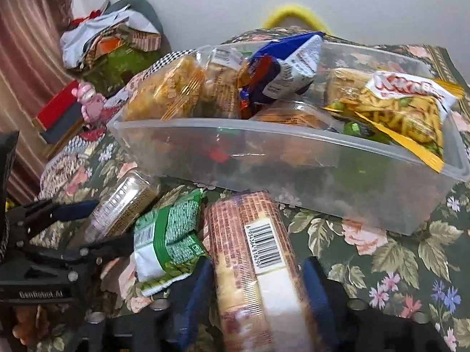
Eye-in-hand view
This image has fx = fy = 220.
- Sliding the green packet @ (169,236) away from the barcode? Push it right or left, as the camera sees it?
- left
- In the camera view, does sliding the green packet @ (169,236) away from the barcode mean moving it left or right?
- left
